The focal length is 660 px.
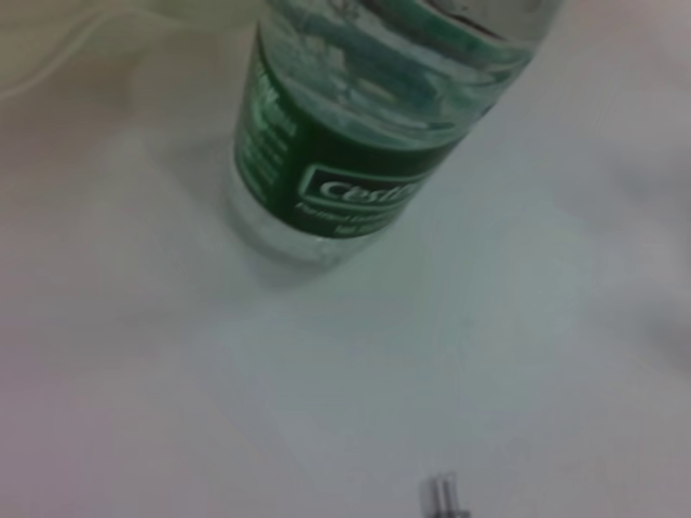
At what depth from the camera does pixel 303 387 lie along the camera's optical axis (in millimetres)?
208

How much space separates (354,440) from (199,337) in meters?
0.058

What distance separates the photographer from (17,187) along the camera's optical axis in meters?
0.209

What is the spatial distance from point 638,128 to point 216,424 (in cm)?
21.6

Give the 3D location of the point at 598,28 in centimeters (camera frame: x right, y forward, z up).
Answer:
(11.9, 30.3, 10.7)

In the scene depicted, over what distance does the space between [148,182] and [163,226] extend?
16 millimetres

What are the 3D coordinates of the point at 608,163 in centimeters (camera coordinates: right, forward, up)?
(11.2, 27.4, 4.1)

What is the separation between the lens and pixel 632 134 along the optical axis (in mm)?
284

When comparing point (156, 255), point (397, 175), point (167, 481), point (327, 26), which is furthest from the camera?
point (156, 255)

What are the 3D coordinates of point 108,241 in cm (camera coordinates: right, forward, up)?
(-7.3, 21.0, 0.7)

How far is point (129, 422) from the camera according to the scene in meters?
0.192

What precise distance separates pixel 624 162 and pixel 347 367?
0.500ft

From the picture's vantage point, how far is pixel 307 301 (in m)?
0.219

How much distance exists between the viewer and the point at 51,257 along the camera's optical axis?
20.3 centimetres

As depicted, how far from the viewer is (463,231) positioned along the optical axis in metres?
0.244

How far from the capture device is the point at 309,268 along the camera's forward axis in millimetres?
223

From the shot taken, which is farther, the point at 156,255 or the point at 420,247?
the point at 420,247

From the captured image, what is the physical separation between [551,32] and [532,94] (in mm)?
37

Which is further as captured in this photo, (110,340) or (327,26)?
(110,340)

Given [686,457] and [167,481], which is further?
[686,457]

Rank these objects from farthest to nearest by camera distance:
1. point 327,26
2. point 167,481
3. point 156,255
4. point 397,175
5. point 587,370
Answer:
point 587,370 > point 156,255 > point 167,481 > point 397,175 > point 327,26

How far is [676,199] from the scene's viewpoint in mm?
276

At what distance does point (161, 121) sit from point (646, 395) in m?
0.197
